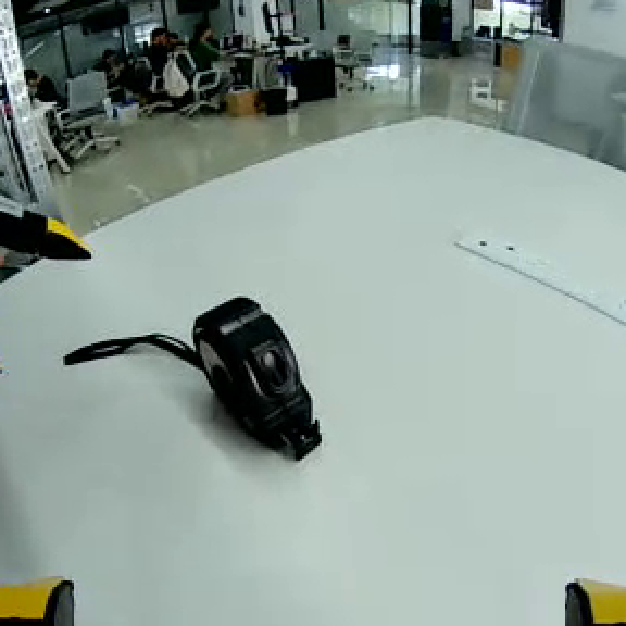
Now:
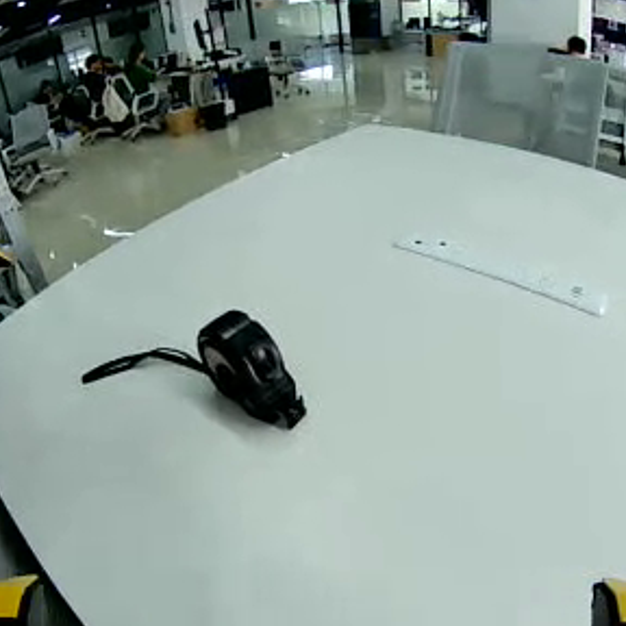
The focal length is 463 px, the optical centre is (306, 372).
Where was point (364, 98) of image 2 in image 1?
[428, 100]
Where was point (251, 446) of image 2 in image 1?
[245, 471]
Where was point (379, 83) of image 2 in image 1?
[444, 88]
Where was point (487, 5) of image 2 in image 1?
[561, 20]
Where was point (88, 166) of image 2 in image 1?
[141, 137]
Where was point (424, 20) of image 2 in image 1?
[495, 30]
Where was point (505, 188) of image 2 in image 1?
[578, 198]
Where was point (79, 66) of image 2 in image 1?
[144, 39]
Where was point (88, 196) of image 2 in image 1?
[138, 167]
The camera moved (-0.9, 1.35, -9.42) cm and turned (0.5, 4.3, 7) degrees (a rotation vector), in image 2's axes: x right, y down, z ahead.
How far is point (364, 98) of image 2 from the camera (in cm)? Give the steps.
Match in image 1: (428, 100)
Lens distortion: too large to triangulate
Estimated depth ≈ 453.5 cm
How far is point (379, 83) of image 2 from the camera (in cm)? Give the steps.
Match in image 1: (444, 88)
Lens distortion: too large to triangulate
Estimated depth ≈ 498.6 cm
